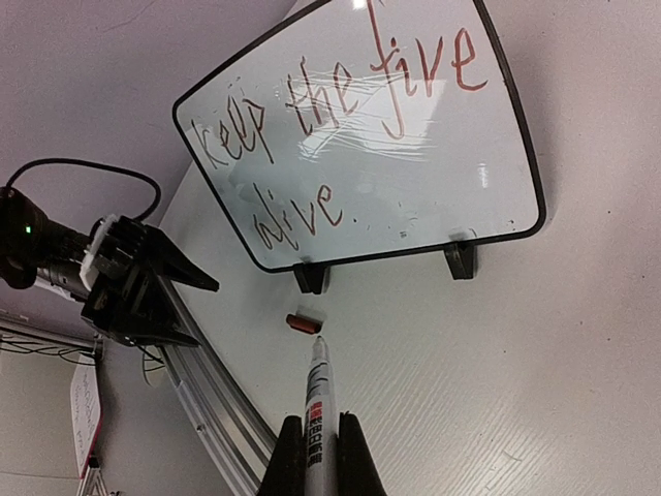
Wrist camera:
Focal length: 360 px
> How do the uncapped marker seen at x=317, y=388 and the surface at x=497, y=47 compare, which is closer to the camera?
Weighing the uncapped marker seen at x=317, y=388 against the surface at x=497, y=47 for camera distance, the nearer is the uncapped marker seen at x=317, y=388.
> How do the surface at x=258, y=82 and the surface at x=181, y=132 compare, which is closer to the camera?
Weighing the surface at x=258, y=82 against the surface at x=181, y=132 for camera distance, the nearer is the surface at x=258, y=82.
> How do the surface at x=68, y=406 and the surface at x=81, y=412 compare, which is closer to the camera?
Weighing the surface at x=68, y=406 against the surface at x=81, y=412 for camera distance, the nearer is the surface at x=81, y=412.
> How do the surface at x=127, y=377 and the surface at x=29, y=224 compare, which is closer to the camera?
Weighing the surface at x=127, y=377 against the surface at x=29, y=224 for camera distance, the nearer is the surface at x=29, y=224.
